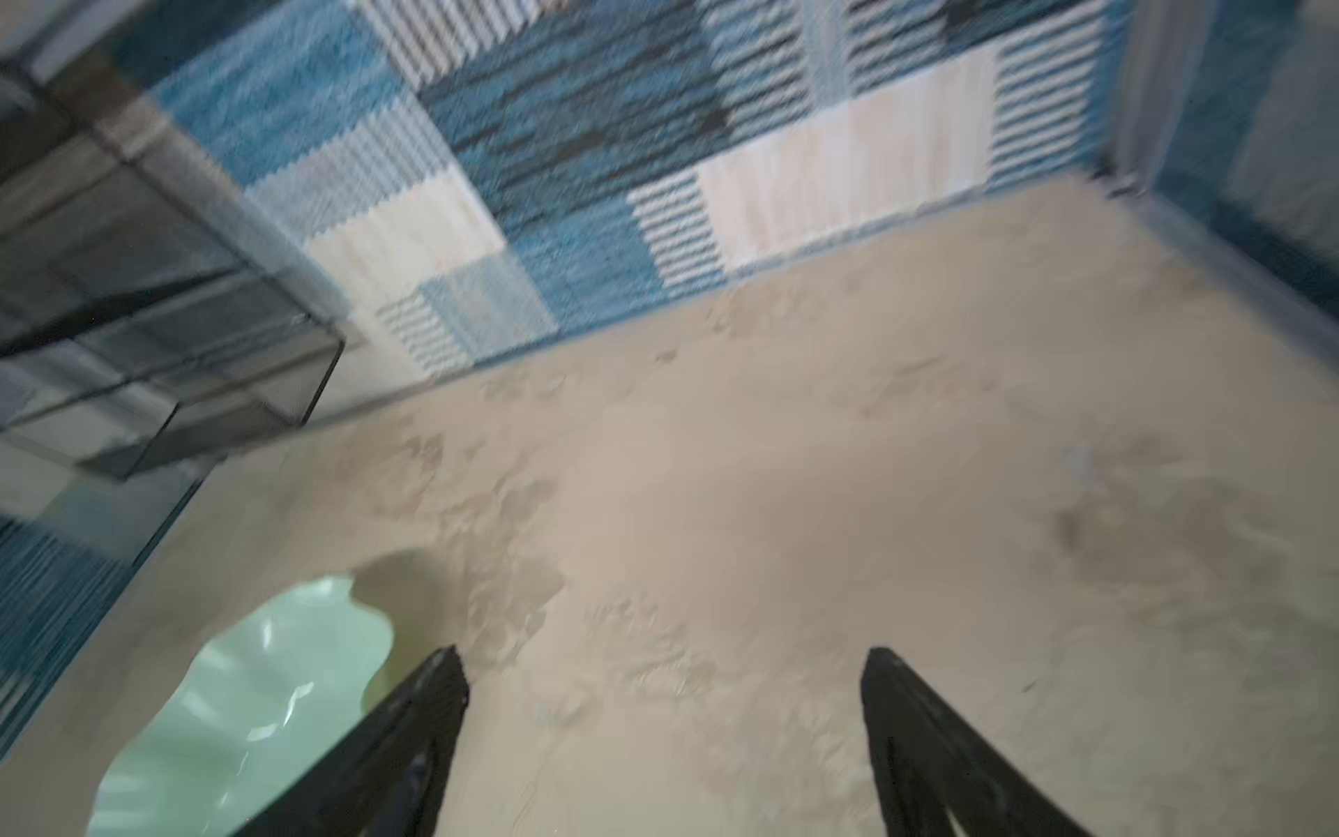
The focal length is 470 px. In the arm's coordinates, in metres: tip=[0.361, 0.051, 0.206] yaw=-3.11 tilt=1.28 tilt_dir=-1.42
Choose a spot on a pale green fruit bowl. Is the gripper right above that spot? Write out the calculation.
Pale green fruit bowl: pixel (262, 707)
Where the gripper would land: (811, 816)
Gap right in the picture: about -0.389 m
Gap up in the picture: about 0.078 m
Picture right, in the arm's axes = (cos(yaw), sin(yaw)) = (cos(-3.11), sin(-3.11)) = (-1.000, -0.032)
Picture up, in the arm's axes = (-sin(yaw), cos(yaw)) = (0.032, -1.000)
Move = gap right * picture right + gap up * picture up = -0.389 * (-1.000, -0.032) + 0.078 * (0.032, -1.000) = (0.391, -0.066) m
Target = tip + move = (0.361, 0.051) + (0.391, -0.066) = (0.752, -0.015) m
Distance to move = sqrt(0.391^2 + (-0.066)^2) = 0.397 m
Lined up (within 0.02 m)? 0.397 >= 0.02, so no
